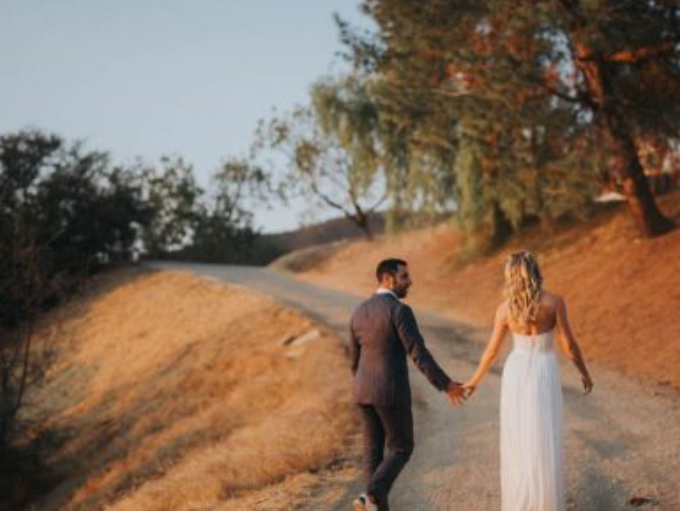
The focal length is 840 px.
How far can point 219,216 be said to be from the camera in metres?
53.3

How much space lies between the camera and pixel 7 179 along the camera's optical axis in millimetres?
42432

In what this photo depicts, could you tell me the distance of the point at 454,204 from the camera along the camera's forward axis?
107 ft

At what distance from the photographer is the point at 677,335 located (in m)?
15.9

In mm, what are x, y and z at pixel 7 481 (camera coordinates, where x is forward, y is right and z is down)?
(19429, -7377, 5037)

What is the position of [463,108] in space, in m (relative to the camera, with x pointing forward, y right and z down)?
(20.37, 3.05, -3.61)

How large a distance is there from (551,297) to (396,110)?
58.6 ft

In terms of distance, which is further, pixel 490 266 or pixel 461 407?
pixel 490 266

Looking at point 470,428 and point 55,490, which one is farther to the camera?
point 55,490

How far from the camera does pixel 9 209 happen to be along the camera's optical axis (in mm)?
41493

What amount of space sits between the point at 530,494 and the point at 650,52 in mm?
15477

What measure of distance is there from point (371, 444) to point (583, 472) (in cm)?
258

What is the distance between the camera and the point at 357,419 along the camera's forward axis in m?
12.9

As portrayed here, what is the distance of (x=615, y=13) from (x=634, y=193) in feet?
21.8

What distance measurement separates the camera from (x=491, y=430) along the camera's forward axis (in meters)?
11.1

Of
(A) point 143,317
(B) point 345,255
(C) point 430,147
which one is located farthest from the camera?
(B) point 345,255

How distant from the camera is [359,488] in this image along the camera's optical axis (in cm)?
884

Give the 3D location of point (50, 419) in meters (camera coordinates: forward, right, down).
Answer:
(26.42, -8.80, 5.00)

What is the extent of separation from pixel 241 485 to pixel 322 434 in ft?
6.94

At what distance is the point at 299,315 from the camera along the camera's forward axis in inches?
983

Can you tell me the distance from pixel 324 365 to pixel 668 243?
1011 centimetres

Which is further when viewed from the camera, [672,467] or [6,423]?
[6,423]

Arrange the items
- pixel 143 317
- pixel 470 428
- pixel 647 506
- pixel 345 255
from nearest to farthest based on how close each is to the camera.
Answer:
1. pixel 647 506
2. pixel 470 428
3. pixel 143 317
4. pixel 345 255
